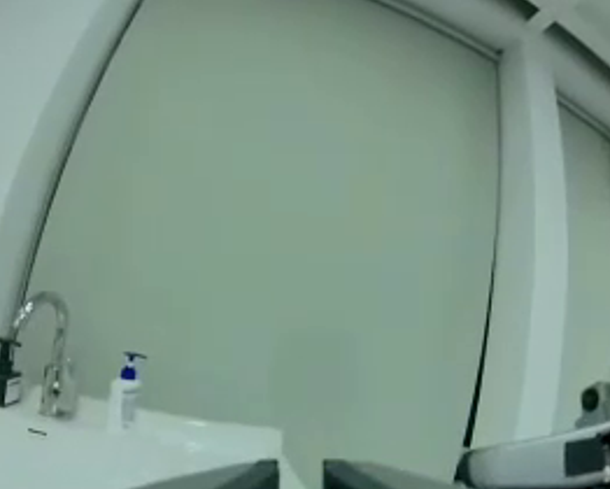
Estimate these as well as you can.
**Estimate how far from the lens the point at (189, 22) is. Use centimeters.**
111.4

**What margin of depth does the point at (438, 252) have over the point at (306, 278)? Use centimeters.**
15.6

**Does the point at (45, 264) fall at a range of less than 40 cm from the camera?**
no

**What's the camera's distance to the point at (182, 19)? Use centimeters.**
111.0

